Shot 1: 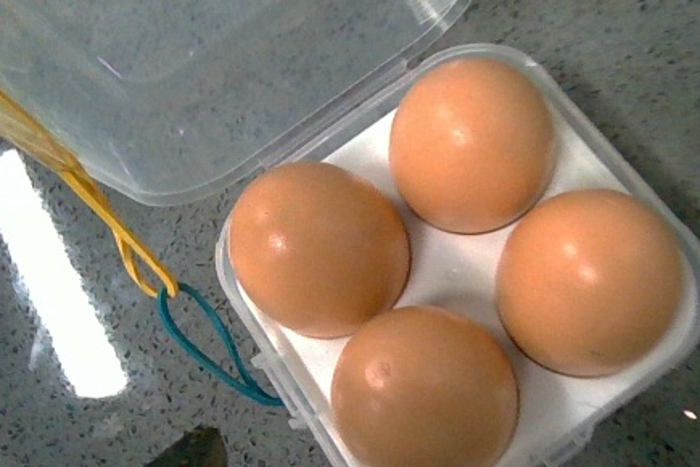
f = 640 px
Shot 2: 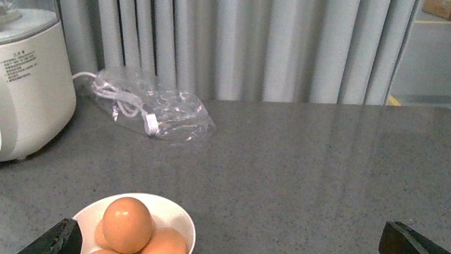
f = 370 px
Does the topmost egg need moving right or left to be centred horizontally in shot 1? left
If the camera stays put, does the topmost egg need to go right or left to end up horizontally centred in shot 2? right
